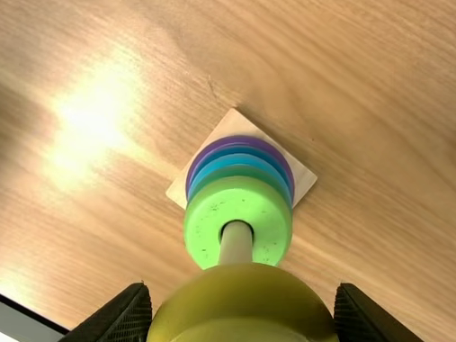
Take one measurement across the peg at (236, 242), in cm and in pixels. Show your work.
Actual size: about 1.4 cm
Endpoints: (221, 242), (252, 244)
Size in the image = sqrt((252 - 221)^2 + (244 - 242)^2) = 31 px
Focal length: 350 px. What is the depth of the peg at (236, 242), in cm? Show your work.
Depth = focal length * actual size / size in the image = 350 * 1.4 / 31 = 15.8 cm
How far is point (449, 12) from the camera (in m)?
0.250
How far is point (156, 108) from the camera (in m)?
0.270
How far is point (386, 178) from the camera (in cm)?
28.0
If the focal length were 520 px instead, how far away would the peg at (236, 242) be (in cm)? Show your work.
Depth = focal length * actual size / size in the image = 520 * 1.4 / 31 = 23.5 cm
